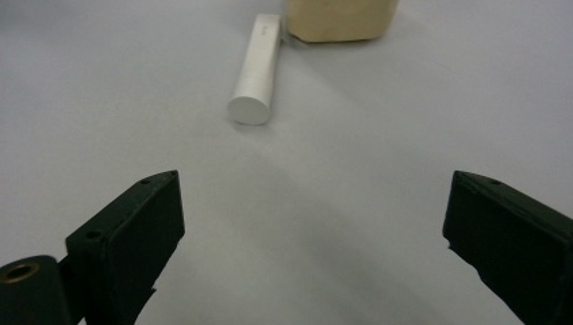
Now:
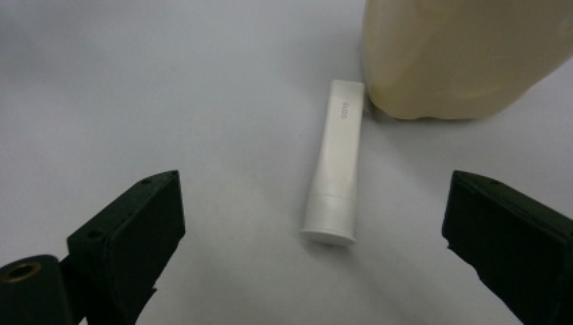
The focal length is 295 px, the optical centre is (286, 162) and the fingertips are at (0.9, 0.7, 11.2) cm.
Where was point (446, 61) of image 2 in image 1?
out of view
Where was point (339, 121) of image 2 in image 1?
[259, 37]
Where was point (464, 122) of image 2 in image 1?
[359, 44]
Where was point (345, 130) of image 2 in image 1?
[263, 42]
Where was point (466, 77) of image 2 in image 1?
out of view
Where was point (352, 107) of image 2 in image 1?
[270, 29]
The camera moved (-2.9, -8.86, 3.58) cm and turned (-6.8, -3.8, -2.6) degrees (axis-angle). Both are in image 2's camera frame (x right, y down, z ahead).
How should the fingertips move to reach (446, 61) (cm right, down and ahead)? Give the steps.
In image 1: out of view, so can't triangulate
Depth by eye: about 12.1 cm
Right of the camera = (x - centre x) * depth / focal length = (446 - 286) * 12.1 / 295 = 6.6 cm
Down from the camera = (y - centre y) * depth / focal length = (61 - 162) * 12.1 / 295 = -4.1 cm
Offset = (right, down, depth) - fingertips = (6.6, -4.1, 12.1) - (0.9, 0.7, 11.2) = (5.7, -4.8, 0.9) cm
Between the fingers? no
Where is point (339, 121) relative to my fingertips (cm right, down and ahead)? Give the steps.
In image 1: (259, 37)
Lens distortion: small
Corrected for the turn = (259, 37) rotated by (6.8, 3.8, 2.6) degrees = (284, -7)
Parallax in y = -7 - 121 = -128 px
Pixels from centre = -7 - 162 = -169 px
Depth = (focal length * move down - pixels from centre * move ahead) / parallax = (295 * (-8.86) - (-169) * 3.58) / (-128) = (-2613.7 - (-605.02)) / (-128) = -2008.68 / (-128) = 15.7 cm
Right of the camera = (x - centre x) * depth / focal length = (339 - 286) * 15.7 / 295 = 2.8 cm
Down from the camera = (y - centre y) * depth / focal length = (121 - 162) * 15.7 / 295 = -2.2 cm
Offset = (right, down, depth) - fingertips = (2.8, -2.2, 15.7) - (0.9, 0.7, 11.2) = (1.9, -2.9, 4.5) cm
Between the fingers? no
